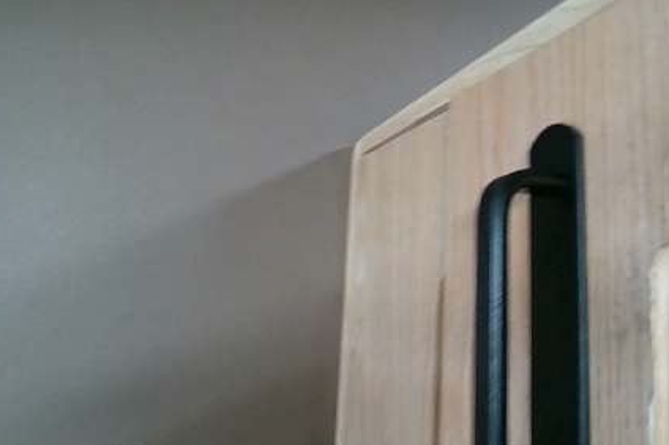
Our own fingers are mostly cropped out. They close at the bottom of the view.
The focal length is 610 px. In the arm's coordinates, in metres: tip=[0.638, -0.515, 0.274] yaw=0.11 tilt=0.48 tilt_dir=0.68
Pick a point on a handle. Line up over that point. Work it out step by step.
Handle: at (493, 370)
Where the gripper would land: (184, 346)
Offset right in the picture ≈ 0.066 m
Offset up in the picture ≈ 0.010 m (measured parallel to the ground, though from here the point appears below the landing spot)
Picture right, in the arm's axes = (cos(yaw), sin(yaw)) = (cos(0.11), sin(0.11)) = (0.994, 0.110)
Picture up, in the arm's axes = (-sin(yaw), cos(yaw)) = (-0.110, 0.994)
Move = offset right × picture right + offset up × picture up = 0.066 × (0.994, 0.110) + 0.010 × (-0.110, 0.994) = (0.065, 0.017) m
Target = tip + move = (0.638, -0.515) + (0.065, 0.017) = (0.703, -0.498) m
Length of the move = √(0.065² + 0.017²) = 0.067 m
Lined up to begin with (within 0.02 m)? 0.067 ≥ 0.02, so no
